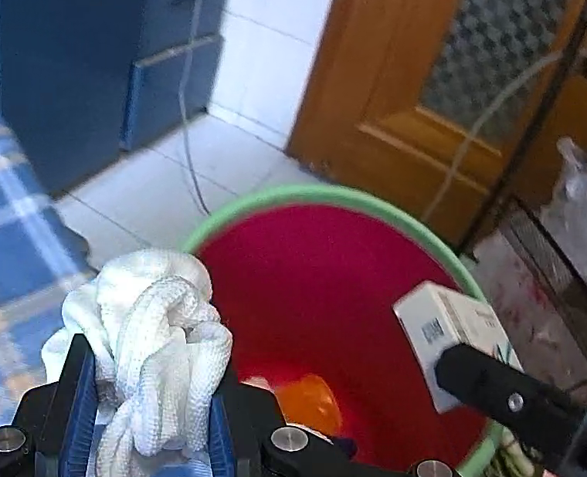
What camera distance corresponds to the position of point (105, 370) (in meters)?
0.10

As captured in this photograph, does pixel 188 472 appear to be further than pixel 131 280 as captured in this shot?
Yes

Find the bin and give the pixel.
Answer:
(318, 277)

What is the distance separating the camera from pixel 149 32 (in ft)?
3.16

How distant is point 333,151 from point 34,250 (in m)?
1.14

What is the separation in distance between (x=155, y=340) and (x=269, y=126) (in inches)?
53.95

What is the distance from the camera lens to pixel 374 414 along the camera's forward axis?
1.537 ft

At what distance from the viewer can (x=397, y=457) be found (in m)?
0.39

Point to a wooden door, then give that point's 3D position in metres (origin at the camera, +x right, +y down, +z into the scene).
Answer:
(496, 5), at (0.513, -0.517, 0.955)

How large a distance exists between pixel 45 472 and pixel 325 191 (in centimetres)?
32.0

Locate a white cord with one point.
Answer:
(197, 5)

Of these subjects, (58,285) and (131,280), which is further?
(58,285)

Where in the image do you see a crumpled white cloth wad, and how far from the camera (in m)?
(155, 346), 0.101 m

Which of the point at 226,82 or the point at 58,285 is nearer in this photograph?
the point at 58,285

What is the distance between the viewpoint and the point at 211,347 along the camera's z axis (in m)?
0.10

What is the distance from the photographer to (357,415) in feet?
1.60

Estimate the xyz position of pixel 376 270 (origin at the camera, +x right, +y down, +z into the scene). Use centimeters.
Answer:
(7.2, 2.7, 40.2)

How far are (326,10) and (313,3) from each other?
0.04 meters

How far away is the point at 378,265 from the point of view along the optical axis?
1.308 ft

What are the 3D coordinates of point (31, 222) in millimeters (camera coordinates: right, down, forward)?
(-146, -9, 237)

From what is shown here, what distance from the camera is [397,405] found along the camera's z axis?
16.96 inches
